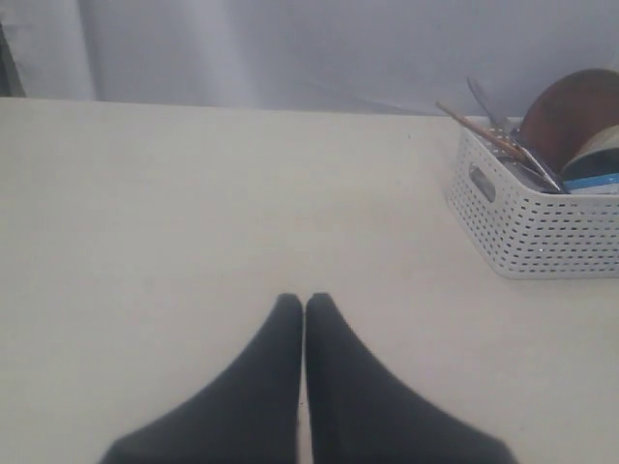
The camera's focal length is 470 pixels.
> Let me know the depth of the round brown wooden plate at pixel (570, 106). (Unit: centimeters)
The depth is 48.3 centimeters.
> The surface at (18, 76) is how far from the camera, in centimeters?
Depth: 66.7 centimeters.
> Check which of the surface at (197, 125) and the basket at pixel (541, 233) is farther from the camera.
That's the surface at (197, 125).
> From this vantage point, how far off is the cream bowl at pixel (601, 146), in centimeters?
I'd say 42.3 centimeters.
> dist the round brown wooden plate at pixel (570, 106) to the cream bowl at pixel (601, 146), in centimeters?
About 7.7 centimeters, straight-line.
